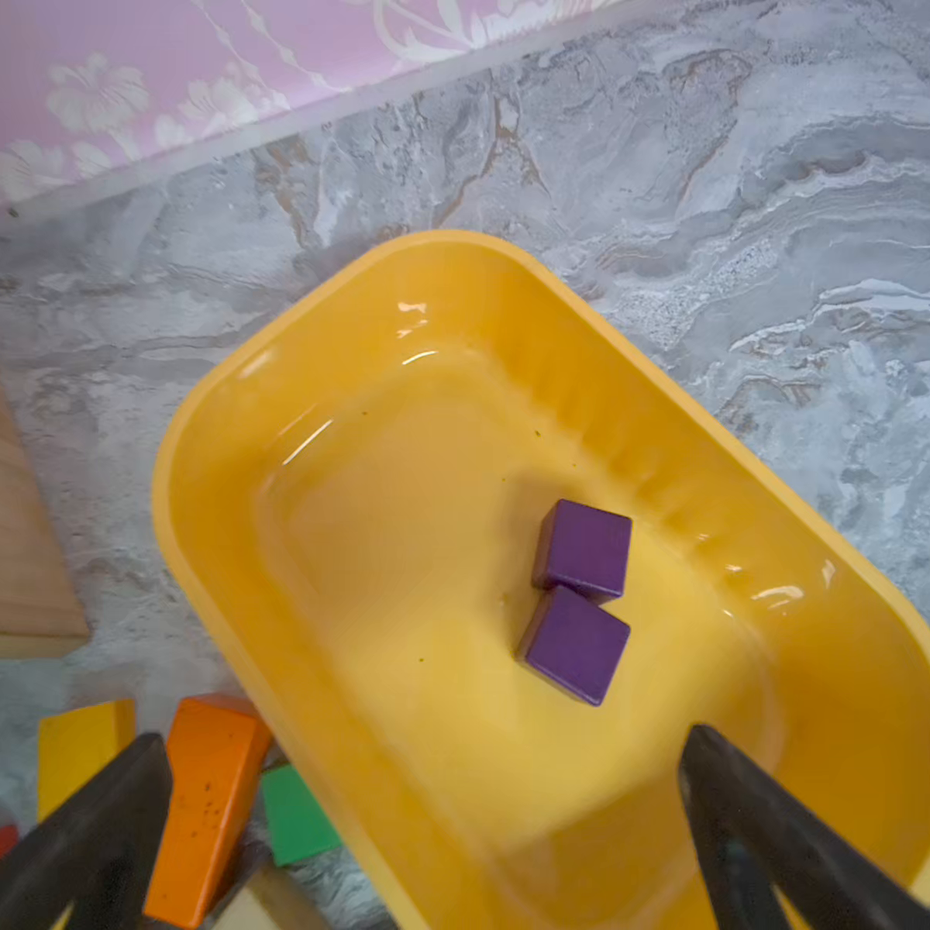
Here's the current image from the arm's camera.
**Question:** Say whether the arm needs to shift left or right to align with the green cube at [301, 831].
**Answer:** Left.

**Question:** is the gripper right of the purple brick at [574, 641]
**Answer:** No.

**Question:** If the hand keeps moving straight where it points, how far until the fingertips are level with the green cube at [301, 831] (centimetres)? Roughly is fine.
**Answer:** 5 centimetres.

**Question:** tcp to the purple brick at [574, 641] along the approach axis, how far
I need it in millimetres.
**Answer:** 75 millimetres.

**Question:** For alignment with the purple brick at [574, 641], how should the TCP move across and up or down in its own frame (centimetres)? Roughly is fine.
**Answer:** 5 centimetres right; 5 centimetres down.

